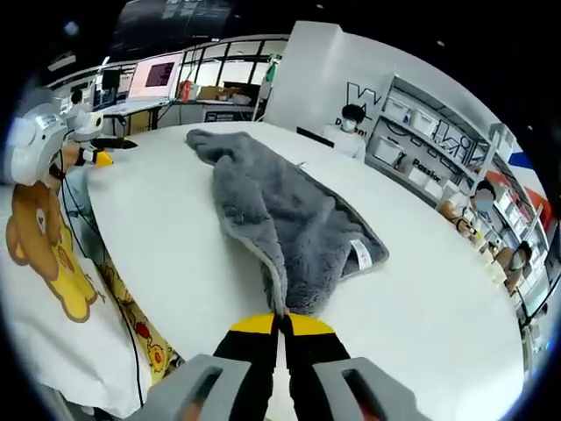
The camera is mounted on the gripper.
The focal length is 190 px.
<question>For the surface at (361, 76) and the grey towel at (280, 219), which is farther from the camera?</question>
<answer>the surface at (361, 76)</answer>
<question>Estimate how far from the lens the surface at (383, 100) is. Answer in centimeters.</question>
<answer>162.2 centimeters</answer>
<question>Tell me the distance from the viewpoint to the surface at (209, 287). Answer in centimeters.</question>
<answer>19.3 centimeters</answer>
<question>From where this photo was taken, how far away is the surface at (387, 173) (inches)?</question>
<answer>73.0 inches</answer>
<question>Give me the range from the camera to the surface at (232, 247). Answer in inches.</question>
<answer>9.8 inches</answer>
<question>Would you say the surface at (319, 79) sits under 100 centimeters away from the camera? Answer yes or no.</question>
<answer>no</answer>
